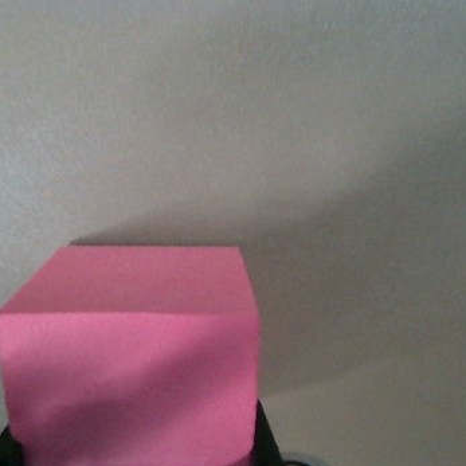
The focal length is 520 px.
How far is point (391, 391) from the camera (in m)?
0.18
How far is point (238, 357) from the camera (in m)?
0.12
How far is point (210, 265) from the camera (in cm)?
15.4
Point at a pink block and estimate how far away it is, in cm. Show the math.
Location: (128, 344)
Edges: (4, 392), (257, 392)
Apparent span = 257 − 4 = 253 px
Real span ≈ 5.9 cm
Depth = focal length × real span ÷ apparent span = 520 × 5.9 ÷ 253 = 12.1 cm
